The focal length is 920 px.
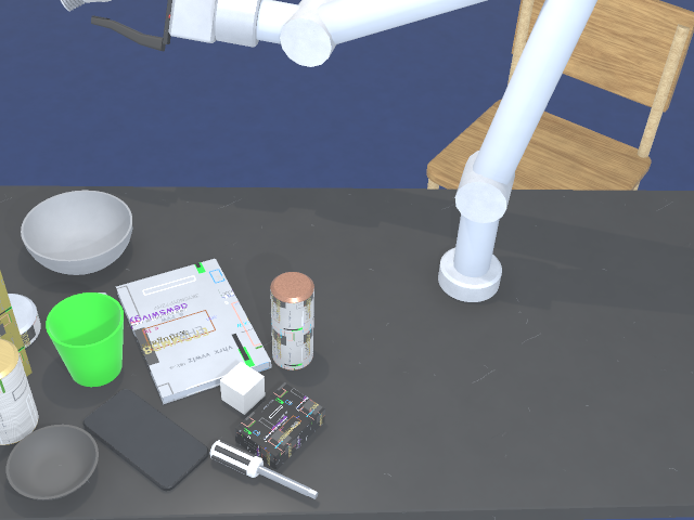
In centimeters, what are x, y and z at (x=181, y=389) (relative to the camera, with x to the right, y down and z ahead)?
(-20.5, 16.1, 114.4)

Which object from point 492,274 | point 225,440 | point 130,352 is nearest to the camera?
point 225,440

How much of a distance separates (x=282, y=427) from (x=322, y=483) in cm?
8.1

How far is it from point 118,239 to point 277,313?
0.339 m

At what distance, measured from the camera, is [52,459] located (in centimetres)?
107.5

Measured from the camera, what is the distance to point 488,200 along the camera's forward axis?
1.165 meters

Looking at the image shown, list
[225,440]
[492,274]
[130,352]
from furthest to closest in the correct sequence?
[492,274] → [130,352] → [225,440]

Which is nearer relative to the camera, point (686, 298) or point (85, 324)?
point (85, 324)

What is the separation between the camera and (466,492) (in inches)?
41.94

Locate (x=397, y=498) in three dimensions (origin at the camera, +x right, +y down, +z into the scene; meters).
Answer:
(0.058, 0.276, 1.056)

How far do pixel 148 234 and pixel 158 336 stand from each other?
8.60 inches

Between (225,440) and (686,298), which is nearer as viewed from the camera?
(225,440)

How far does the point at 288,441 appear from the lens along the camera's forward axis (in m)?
1.076

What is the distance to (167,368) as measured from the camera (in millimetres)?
1167

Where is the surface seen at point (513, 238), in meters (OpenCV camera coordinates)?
(0.254, -0.032, 1.392)

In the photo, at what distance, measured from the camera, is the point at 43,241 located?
52.02 inches

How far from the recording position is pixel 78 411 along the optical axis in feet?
3.712

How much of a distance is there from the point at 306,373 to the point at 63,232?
43.6 cm

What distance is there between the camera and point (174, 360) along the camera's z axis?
1.178m

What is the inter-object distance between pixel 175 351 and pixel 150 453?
0.502 ft

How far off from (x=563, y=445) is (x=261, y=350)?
0.400 metres

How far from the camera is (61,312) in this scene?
1.142m

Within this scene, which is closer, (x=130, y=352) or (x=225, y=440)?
(x=225, y=440)
